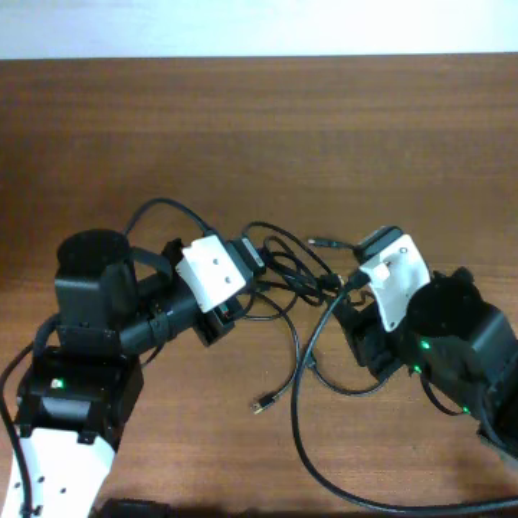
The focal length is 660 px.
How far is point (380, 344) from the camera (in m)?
0.58
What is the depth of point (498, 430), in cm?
48.2
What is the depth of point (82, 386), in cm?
51.1
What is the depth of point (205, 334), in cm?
64.9
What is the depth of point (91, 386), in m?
0.51
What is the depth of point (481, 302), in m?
0.46
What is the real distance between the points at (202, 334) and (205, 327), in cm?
1.6
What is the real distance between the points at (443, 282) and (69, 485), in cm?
31.0
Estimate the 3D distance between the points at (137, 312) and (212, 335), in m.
0.08
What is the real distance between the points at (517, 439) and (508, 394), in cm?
3.5
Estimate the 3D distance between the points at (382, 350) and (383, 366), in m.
0.02
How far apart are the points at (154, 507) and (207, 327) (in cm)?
22.3
